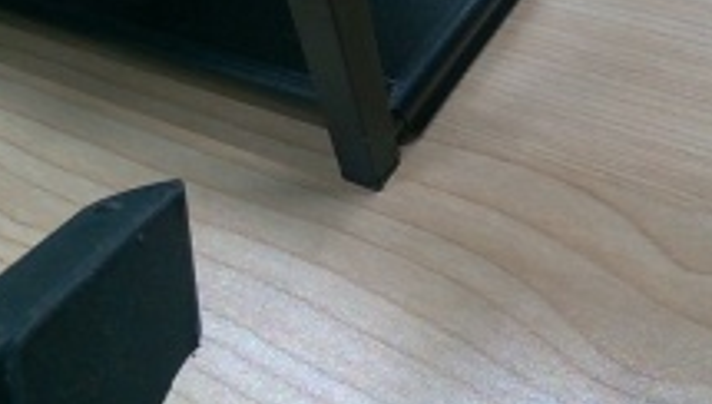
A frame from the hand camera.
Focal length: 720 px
Q: In this image, which is closer: the point at (71,246) or the point at (495,8)?
A: the point at (71,246)
Q: Tell me which of the point at (243,379) and the point at (256,57) is more distant from the lens.
A: the point at (256,57)
Q: From this vantage point, how far off is the point at (481,233) in millimeters?
A: approximately 152mm
Q: I need to know which is nearer the camera, the point at (485,51) or the point at (399,385).
A: the point at (399,385)
Q: Estimate, in the real 3D scene, the distance from the point at (481,233) to the point at (495,8). Measure in millimeters.
A: approximately 71mm
Q: How far from the point at (399,385) is the point at (256,57) in millimeters?
A: approximately 90mm
